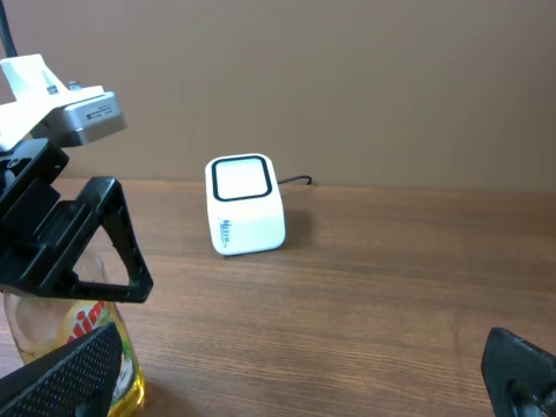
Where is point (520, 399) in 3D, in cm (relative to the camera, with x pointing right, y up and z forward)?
(5.2, -4.1, 7.7)

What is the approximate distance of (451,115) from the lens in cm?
53.1

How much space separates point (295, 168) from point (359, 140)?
0.116 metres

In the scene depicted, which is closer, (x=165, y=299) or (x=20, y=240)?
(x=20, y=240)

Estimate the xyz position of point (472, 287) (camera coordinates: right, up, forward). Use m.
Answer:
(0.201, -0.082, 0.375)

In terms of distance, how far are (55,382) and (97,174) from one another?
740 millimetres

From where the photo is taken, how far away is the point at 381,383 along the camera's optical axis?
0.286 meters

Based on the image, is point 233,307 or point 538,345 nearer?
point 538,345

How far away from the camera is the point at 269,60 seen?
55.9 centimetres

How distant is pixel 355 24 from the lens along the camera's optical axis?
1.666 ft

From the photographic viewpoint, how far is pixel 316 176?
0.630m

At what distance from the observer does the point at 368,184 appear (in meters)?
0.614

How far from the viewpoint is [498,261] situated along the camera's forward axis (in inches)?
16.09

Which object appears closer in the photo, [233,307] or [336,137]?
[233,307]

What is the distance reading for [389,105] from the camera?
0.547 metres

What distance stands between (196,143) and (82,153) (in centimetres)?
23.4

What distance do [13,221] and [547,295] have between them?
43.2cm

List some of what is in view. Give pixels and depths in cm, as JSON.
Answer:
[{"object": "scanner", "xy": [244, 207], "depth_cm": 44.7}, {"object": "bottle", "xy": [63, 322], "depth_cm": 22.2}]
